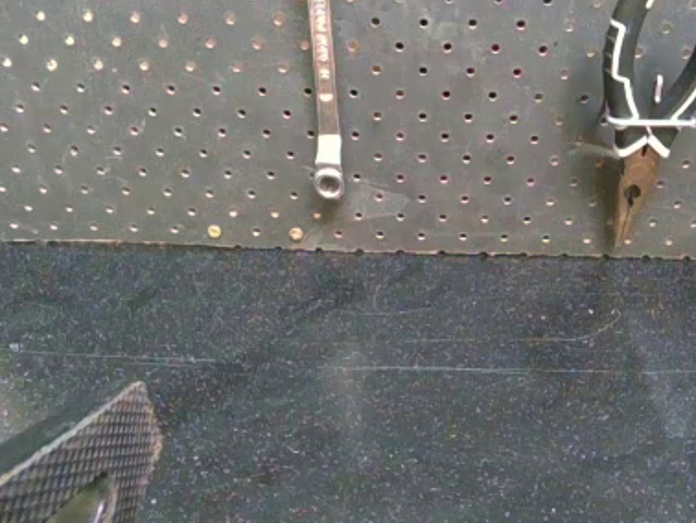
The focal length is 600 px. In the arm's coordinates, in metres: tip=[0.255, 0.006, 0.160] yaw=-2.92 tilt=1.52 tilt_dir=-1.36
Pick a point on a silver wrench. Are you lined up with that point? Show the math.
Silver wrench: at (319, 26)
Going straight down, the gripper lands: below the image
Error right in the image ≈ -0.070 m
Error up in the image ≈ 0.240 m
Image right, in the arm's axes = (cos(yaw), sin(yaw)) = (cos(-2.92), sin(-2.92)) = (-0.976, -0.220)
Image up, in the arm's axes = (-sin(yaw), cos(yaw)) = (0.220, -0.976)
Move = error right × image right + error up × image up = -0.070 × (-0.976, -0.220) + 0.240 × (0.220, -0.976) = (0.121, -0.219) m
New position = tip + move = (0.255, 0.006) + (0.121, -0.219) = (0.376, -0.213) m
Length of the move = √(0.121² + (-0.219)²) = 0.250 m
Lined up (within 0.02 m)? 0.250 ≥ 0.02, so no
